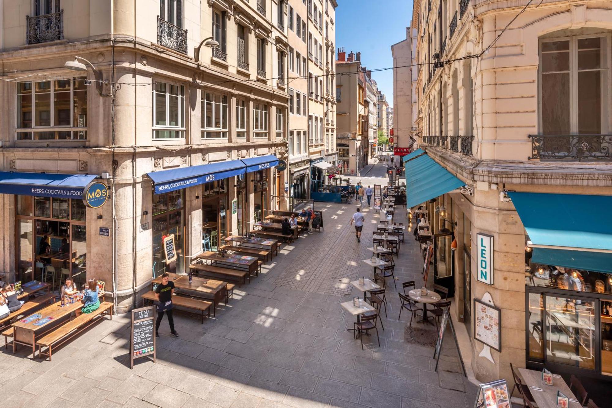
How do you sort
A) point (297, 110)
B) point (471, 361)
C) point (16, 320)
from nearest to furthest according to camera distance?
1. point (471, 361)
2. point (16, 320)
3. point (297, 110)

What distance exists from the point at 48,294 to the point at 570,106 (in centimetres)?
1496

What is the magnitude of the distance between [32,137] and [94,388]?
933 centimetres

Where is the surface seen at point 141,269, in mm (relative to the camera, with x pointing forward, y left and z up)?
(11398, 5438, -2179)

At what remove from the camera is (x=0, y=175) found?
1190cm

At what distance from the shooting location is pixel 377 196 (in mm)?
29281

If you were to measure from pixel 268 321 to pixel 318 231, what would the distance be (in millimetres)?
12081

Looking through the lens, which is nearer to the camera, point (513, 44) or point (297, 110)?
point (513, 44)

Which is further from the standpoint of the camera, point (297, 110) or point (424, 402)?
point (297, 110)

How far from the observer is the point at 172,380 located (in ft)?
25.3

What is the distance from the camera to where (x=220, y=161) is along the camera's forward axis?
53.9 ft

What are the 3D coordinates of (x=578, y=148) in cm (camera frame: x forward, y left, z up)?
(636, -503, 103)

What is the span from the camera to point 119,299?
10812 millimetres

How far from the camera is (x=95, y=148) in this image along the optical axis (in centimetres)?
1052

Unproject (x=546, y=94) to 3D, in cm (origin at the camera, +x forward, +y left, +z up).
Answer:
(688, -482, 219)

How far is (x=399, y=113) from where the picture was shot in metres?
52.7

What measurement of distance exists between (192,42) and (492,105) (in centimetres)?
1163

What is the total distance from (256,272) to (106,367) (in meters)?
6.80

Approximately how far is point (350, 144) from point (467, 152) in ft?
165

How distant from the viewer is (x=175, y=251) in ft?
44.8

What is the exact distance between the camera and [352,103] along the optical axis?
2260 inches

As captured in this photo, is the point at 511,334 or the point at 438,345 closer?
the point at 511,334

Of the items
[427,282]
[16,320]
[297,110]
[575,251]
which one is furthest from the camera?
[297,110]
